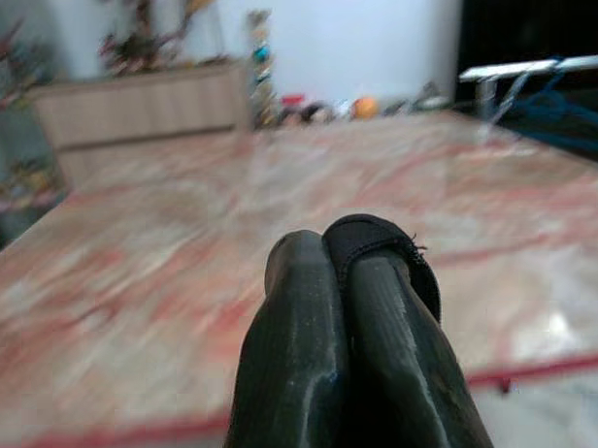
(1) How far apart, point to point, are the spot at pixel [41, 333] and the spot at pixel [79, 348]? Measure in cm.
Solution: 4.9cm.
(2) distance camera the spot at pixel [131, 389]
Measure in cm.
Solution: 26.4cm.
(3) How far off is the spot at pixel [368, 192] from whoever took this picture? Measure in cm.
Solution: 54.1cm.
(4) How far off is the spot at pixel [41, 333] from whoever took this picture? Measure in cm.
Solution: 32.8cm.
